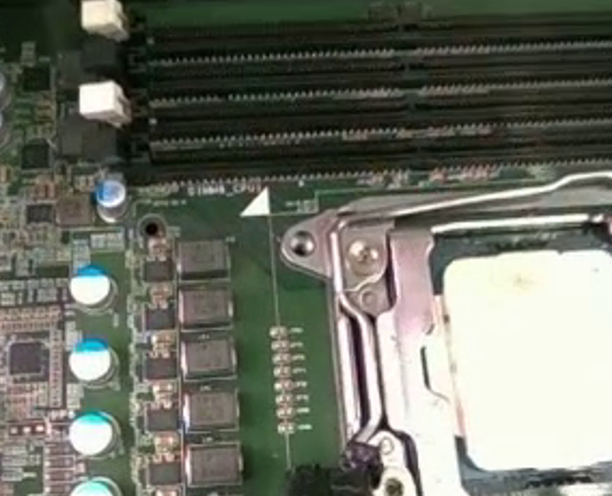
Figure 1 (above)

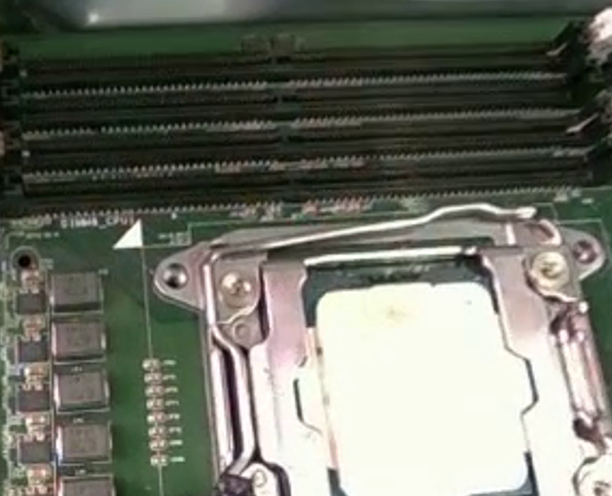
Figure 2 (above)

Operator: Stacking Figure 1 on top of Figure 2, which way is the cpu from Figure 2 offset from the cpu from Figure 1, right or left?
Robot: left
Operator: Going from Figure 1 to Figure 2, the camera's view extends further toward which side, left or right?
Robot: right
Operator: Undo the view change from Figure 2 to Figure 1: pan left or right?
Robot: right
